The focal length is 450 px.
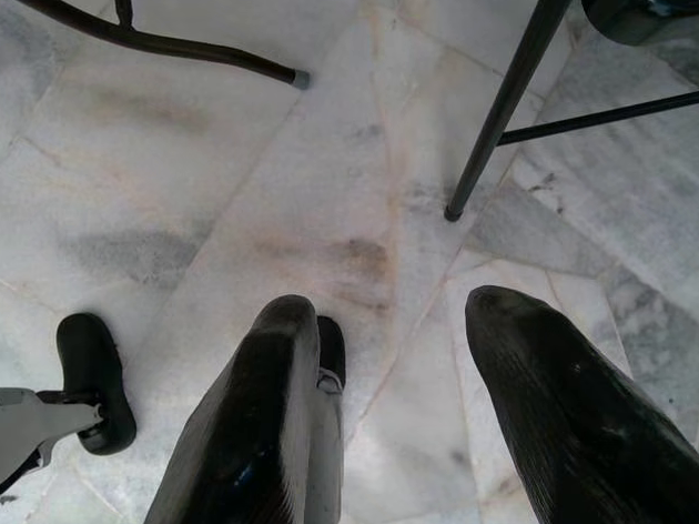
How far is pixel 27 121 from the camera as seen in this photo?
2.147 feet

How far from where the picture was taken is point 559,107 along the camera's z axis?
2.174 feet

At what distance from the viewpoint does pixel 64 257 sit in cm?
64.1

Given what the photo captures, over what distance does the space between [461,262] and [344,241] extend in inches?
6.70

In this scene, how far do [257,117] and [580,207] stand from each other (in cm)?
49.2

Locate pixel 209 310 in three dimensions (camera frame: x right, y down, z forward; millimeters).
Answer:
(-199, 69, 637)

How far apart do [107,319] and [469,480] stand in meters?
0.557

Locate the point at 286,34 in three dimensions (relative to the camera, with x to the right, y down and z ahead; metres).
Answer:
(-0.093, -0.338, 0.666)

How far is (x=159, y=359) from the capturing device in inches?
24.87

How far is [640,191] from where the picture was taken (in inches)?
25.97

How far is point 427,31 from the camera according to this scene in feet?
2.196

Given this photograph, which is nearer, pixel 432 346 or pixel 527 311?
pixel 527 311

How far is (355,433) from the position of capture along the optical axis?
62.5 centimetres

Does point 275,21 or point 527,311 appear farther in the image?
point 275,21

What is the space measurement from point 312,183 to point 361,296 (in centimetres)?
17.8

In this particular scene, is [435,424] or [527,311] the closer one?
[527,311]

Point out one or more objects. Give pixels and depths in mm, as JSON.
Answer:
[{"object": "pale marble floor", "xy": [216, 197], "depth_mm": 648}]

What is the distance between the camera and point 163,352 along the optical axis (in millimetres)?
632
